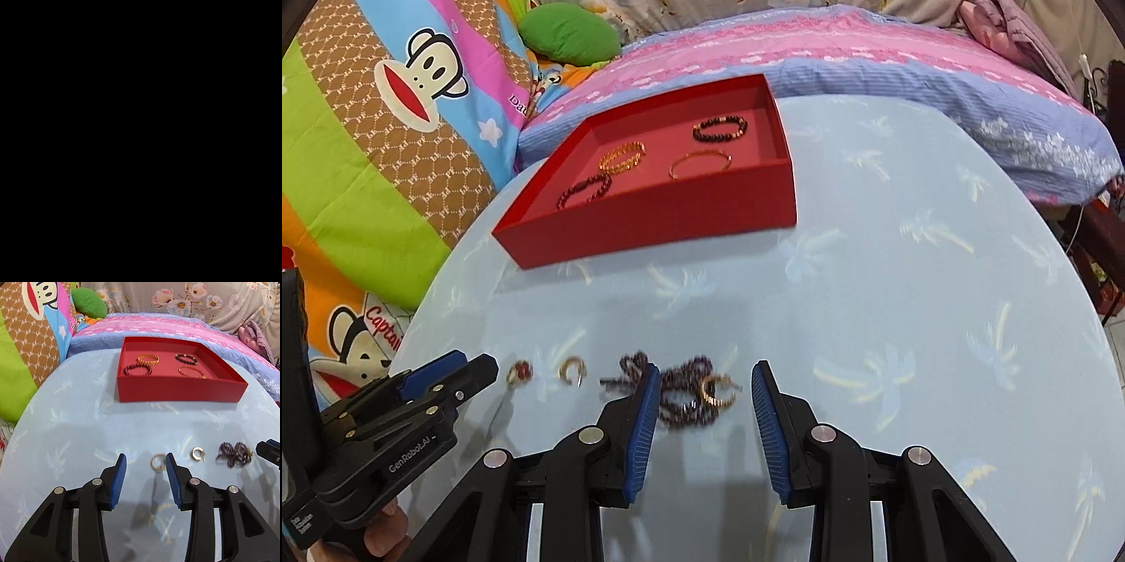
What's the 3D distance the red tray located at (179, 392) to the light blue palm-print cloth located at (80, 415) (inches)? Round it. Spell it out. Six inches.
Is the spot at (117, 495) nearer to the camera than the light blue palm-print cloth located at (80, 415), or the other way round? The spot at (117, 495).
does the camera sit more than 5 inches from the spot at (191, 411)
Answer yes or no. Yes.
